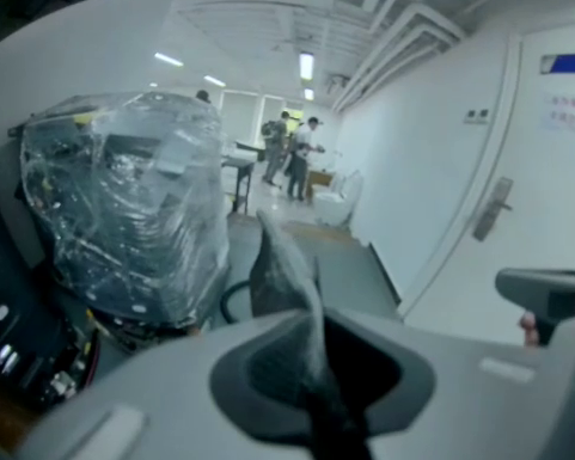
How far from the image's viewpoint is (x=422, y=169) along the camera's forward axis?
3.843ft

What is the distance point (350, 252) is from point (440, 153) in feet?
4.13

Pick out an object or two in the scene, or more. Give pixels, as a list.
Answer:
- dust bag [287, 280]

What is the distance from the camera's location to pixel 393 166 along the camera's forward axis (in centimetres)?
166.5

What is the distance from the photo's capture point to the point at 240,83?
4.06 m

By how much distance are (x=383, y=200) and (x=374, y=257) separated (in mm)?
656

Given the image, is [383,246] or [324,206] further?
[324,206]

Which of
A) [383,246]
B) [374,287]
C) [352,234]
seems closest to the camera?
[374,287]

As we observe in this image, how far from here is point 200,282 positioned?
28.46 inches

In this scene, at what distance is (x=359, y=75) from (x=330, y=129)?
85.46 inches

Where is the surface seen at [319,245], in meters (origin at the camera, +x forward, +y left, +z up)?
(1.848, -0.332, -0.164)

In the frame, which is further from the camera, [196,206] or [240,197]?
[240,197]

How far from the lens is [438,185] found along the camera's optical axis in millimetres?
974

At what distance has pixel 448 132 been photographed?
0.87m

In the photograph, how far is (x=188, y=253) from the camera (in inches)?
23.74

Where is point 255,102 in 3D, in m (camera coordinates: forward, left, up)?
(4.277, 0.972, 3.451)

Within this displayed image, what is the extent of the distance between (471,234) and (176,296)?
4.425 ft

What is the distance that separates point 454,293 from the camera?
703mm
